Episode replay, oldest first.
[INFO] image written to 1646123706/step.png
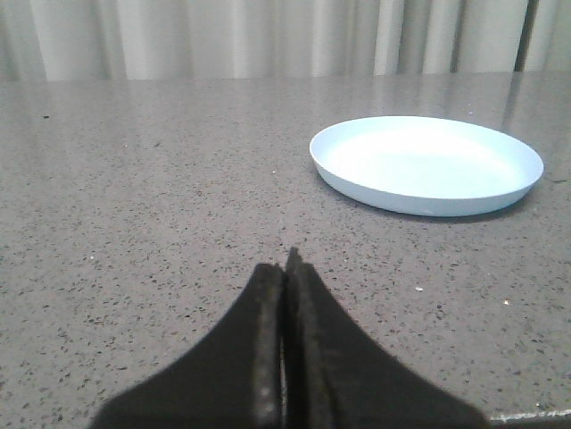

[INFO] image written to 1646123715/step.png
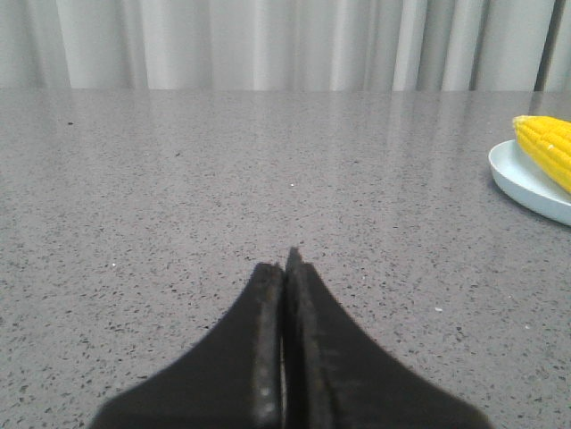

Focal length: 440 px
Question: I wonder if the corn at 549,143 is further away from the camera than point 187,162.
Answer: No.

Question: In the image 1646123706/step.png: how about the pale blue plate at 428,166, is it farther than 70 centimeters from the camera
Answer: No.

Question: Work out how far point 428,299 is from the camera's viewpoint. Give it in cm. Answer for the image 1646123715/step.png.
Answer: 24.2

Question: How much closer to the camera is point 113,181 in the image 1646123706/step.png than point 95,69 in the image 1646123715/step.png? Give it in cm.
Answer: 35.6

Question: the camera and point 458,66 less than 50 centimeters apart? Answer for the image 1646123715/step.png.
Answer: No.

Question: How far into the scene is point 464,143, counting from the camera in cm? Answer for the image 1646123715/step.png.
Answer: 48.8

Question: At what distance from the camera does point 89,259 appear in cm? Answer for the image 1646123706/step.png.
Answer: 26.3

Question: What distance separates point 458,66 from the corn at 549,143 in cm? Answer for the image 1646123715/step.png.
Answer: 41.6

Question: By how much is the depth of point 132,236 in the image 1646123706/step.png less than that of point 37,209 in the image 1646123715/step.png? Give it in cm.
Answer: 4.8

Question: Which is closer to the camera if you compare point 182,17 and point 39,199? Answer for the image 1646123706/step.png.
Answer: point 39,199

